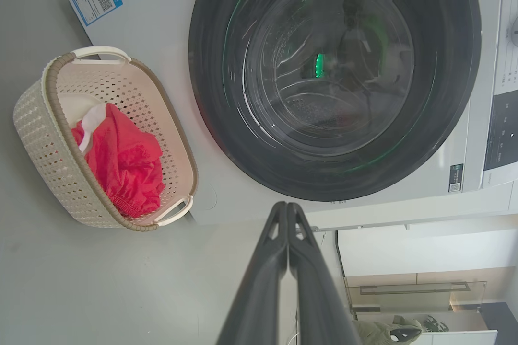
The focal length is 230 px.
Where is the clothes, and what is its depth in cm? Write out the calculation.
Location: (124, 163)
Endpoints: (96, 107), (155, 210)
Size in pixels = sqrt((155 - 96)^2 + (210 - 107)^2) = 119 px
Physical size: about 21.3 cm
Depth = focal length * physical size / size in pixels = 230 * 21.3 / 119 = 41.2 cm
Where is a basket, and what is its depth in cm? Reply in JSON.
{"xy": [47, 143], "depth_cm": 25.6}
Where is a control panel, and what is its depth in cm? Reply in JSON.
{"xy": [508, 129], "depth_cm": 37.1}
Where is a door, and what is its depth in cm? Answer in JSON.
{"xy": [445, 95], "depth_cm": 35.0}
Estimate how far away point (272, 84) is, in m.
0.43
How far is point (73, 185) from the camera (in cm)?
28.1
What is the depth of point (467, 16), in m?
0.29
